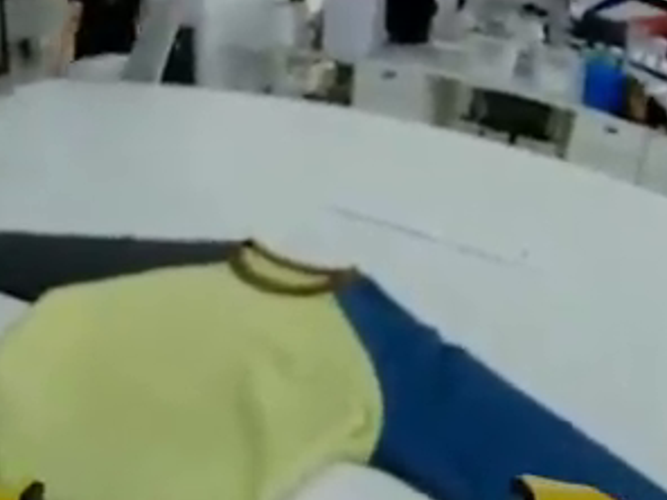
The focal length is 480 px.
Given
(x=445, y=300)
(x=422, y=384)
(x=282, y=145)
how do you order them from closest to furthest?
1. (x=422, y=384)
2. (x=445, y=300)
3. (x=282, y=145)

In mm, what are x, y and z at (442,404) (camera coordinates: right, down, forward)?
(84, 114, 340)

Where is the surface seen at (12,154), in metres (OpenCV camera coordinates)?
(-0.638, -0.206, 0.795)

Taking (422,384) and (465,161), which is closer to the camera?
(422,384)

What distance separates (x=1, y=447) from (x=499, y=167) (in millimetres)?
905

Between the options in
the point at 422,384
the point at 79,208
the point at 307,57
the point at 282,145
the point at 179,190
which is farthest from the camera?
the point at 307,57

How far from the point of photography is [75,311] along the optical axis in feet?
1.239

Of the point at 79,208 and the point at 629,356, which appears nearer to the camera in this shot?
the point at 629,356

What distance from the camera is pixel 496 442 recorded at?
0.310m

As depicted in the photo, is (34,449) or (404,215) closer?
(34,449)

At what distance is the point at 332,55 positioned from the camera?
2540 mm

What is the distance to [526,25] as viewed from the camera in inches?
200.77

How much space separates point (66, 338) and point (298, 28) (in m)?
2.644

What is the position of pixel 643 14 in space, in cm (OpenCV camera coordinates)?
(414.7, -309.9, 474.7)

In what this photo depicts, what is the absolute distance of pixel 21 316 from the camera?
0.375 meters

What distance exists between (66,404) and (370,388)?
8.84 inches

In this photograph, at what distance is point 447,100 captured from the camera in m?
2.784

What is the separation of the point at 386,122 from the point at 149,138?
553 mm

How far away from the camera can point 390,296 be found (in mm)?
468

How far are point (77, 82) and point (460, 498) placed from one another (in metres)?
1.849

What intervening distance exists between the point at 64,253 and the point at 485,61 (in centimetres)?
226.7

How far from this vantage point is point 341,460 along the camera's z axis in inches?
11.34

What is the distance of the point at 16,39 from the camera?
16.084 feet
